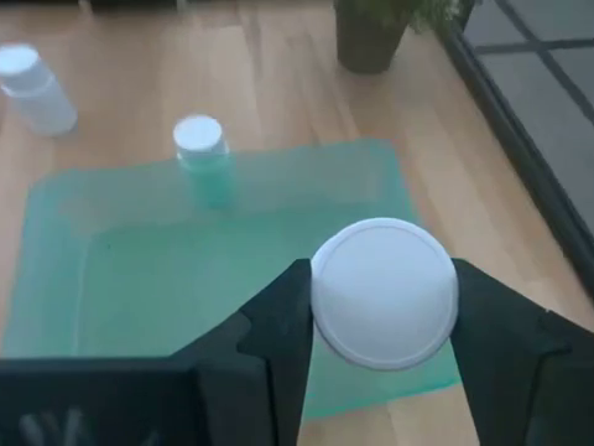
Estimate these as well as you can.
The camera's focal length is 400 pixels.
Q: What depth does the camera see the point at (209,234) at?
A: Its depth is about 33.9 centimeters.
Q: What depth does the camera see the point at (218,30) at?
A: Its depth is about 48.9 centimeters.
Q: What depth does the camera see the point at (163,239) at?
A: Its depth is about 33.6 centimeters.
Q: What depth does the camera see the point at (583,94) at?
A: Its depth is about 180.7 centimeters.
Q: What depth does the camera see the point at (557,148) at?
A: Its depth is about 164.8 centimeters.
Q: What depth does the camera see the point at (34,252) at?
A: Its depth is about 26.7 centimeters.
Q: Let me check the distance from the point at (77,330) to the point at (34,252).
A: roughly 6.4 centimeters
